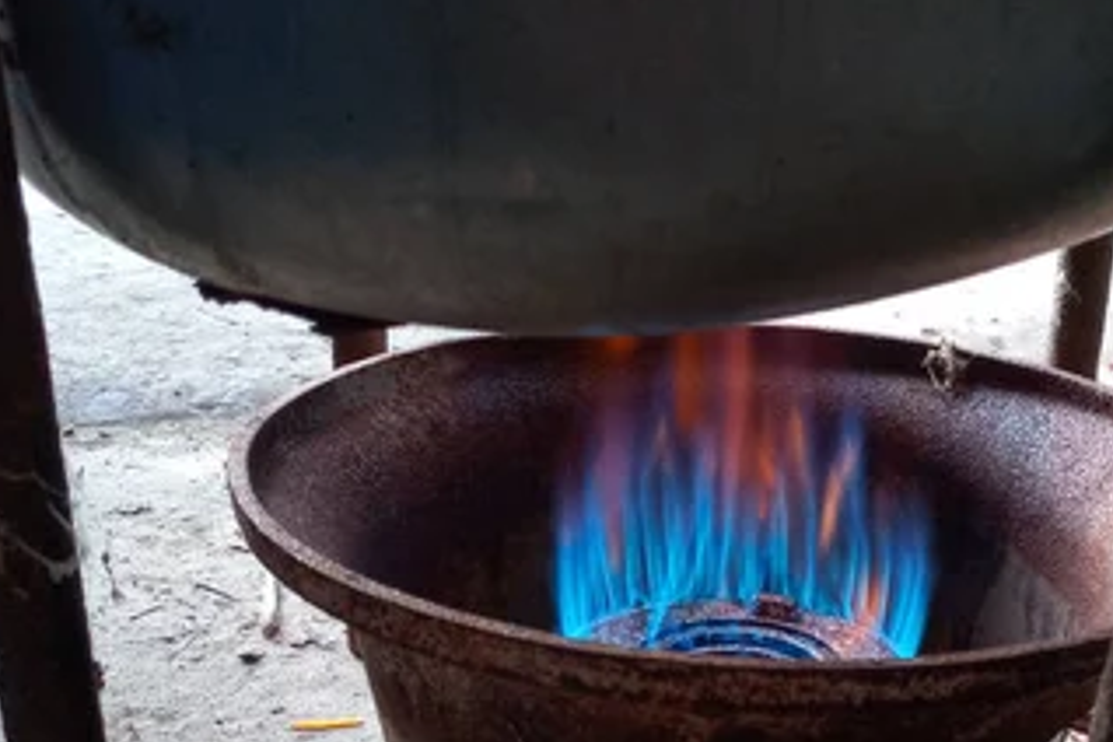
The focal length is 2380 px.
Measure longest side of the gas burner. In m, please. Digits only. 0.118
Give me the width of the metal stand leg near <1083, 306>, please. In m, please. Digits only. 0.025
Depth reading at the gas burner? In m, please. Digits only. 0.958
